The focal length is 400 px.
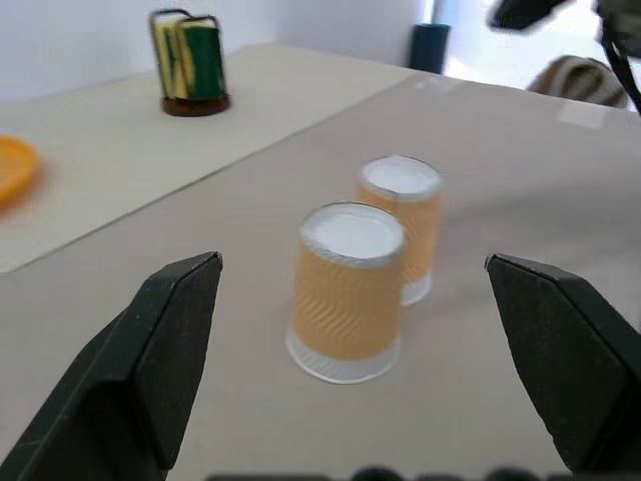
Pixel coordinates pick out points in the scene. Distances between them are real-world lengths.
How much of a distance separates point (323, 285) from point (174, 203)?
0.789 ft

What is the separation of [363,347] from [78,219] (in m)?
0.29

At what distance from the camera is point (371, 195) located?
0.25 metres

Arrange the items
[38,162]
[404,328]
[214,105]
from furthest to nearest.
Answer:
[214,105] > [38,162] > [404,328]

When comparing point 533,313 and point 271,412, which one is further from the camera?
point 271,412

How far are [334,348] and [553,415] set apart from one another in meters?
0.15

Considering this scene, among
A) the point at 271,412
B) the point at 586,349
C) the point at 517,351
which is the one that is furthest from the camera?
the point at 271,412

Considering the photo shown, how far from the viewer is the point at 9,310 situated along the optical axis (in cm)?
26.8

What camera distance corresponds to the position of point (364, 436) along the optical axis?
20.6 centimetres

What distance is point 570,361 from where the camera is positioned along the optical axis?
71mm

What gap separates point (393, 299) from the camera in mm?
215

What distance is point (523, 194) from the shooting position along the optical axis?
414 millimetres

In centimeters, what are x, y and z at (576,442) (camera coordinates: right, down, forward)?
(4.5, 3.6, 6.9)

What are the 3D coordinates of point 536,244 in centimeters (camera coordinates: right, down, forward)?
(18.4, 0.4, 34.3)

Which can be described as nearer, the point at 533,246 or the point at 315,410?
the point at 315,410

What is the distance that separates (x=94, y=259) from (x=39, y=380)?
11.0cm

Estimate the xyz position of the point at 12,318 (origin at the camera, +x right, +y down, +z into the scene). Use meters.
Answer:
(-0.208, 0.053, 0.263)

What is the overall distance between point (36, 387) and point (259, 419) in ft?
0.43

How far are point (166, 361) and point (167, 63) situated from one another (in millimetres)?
580

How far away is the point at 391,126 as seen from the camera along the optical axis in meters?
0.56

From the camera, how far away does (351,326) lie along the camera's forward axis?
8.24 inches

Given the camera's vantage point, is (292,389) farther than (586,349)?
Yes

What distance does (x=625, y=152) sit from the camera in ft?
1.67
